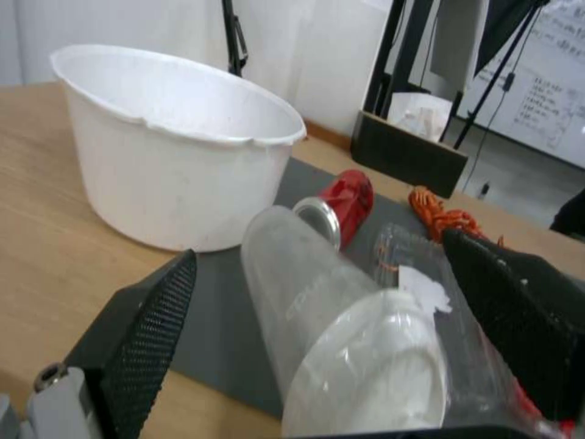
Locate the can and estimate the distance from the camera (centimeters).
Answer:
[341,197], 31.5 centimeters

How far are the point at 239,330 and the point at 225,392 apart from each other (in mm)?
42

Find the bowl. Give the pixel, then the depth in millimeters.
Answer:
[177, 158], 211 millimeters

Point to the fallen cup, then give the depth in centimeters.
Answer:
(341,330), 12.5 centimeters

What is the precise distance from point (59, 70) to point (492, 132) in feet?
9.17

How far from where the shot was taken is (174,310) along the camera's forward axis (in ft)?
0.33

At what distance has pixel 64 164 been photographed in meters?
0.32

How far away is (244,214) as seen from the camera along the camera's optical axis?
0.869ft

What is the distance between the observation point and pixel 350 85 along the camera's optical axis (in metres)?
0.67

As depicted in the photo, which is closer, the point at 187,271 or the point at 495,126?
the point at 187,271

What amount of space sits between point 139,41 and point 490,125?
8.280 ft

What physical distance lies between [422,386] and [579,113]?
3007 mm

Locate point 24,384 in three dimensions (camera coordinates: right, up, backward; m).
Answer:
(-0.146, -0.066, -0.161)

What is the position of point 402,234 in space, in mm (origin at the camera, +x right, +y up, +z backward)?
(148, -12, -394)

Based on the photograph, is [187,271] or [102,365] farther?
[187,271]

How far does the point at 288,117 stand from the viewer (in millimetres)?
344

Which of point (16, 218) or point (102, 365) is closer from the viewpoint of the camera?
point (102, 365)

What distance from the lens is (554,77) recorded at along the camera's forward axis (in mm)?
2144

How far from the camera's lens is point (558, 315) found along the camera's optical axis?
2.63 inches

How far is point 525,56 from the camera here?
2.13m
